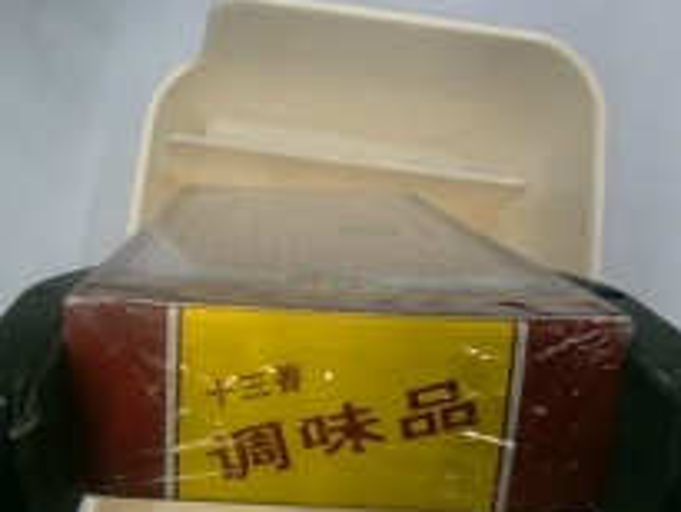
**I want to know how far the yellow end label at <347, 403> is from pixel <121, 224>.**
242mm

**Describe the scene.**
A shrink-wrapped dark red box with a yellow panel of Chinese text fills the foreground, with dark gripper parts on either side. Behind it is a cream plastic container with rounded corners and a divider. The background is a plain pale grey.

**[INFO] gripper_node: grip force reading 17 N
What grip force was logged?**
The logged grip force was 17 N.

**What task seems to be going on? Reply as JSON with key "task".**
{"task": "handling a wrapped seasoning box near a cream container"}

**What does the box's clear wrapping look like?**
It is shiny and wrinkled, with bright white glints and crease lines.

